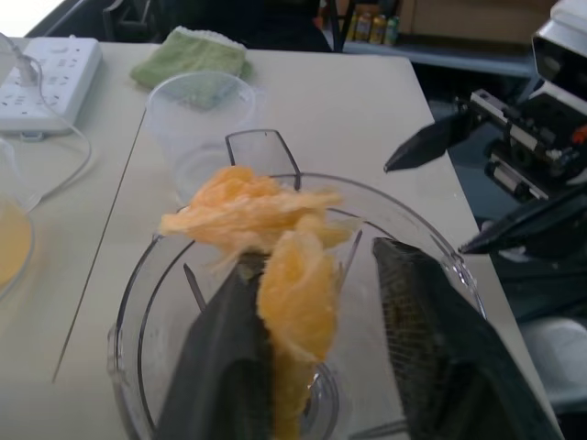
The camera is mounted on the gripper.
How far is the orange segments near <267, 238> from me, looking through this camera, in millimetres? A rough figure will do. Roughly 91 millimeters from the viewpoint.
Is the spot at <113, 152> further back in the scene than the spot at <561, 138>? Yes.
What's the distance from my viewpoint to the spot at <584, 390>, in millimetres? A rough figure will do. Somewhere near 343 millimeters.
How far does the spot at <542, 93> lie from the point of view of this shot, in millimetres? A rough figure will do. I'd say 204 millimeters.
